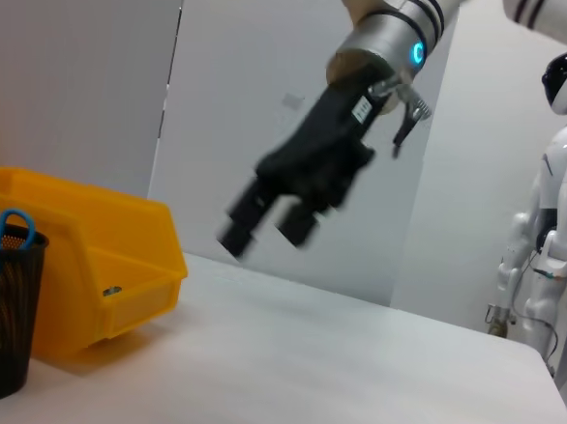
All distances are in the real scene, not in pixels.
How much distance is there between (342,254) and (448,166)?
1.662m

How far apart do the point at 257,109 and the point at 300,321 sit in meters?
0.339

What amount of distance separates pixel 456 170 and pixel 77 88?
1.948 metres

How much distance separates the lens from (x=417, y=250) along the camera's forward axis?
2469 millimetres

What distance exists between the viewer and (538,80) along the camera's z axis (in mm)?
2308

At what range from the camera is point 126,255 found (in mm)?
572

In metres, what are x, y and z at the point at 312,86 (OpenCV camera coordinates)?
(0.041, -0.183, 0.855)

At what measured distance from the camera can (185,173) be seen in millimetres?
906

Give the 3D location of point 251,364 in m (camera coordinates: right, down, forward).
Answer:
(-0.030, 0.139, 0.536)

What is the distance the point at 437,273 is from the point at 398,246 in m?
1.687

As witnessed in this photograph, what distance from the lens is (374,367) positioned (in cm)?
59.5

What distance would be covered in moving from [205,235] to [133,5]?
0.347 metres

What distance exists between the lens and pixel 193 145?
0.899 m

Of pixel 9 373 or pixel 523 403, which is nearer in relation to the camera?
pixel 9 373

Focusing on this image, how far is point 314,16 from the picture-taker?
2.764ft

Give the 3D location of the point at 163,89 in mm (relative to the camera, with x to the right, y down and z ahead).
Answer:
(-181, -185, 883)

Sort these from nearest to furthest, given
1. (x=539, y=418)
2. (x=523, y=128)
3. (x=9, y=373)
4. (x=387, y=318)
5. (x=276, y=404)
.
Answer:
(x=9, y=373), (x=276, y=404), (x=539, y=418), (x=387, y=318), (x=523, y=128)

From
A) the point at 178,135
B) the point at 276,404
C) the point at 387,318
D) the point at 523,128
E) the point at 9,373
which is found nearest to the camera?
the point at 9,373

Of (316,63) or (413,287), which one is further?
(413,287)

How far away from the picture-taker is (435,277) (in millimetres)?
2461

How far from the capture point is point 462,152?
2392mm

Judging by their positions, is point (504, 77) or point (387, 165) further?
point (504, 77)

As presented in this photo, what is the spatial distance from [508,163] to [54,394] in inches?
87.56
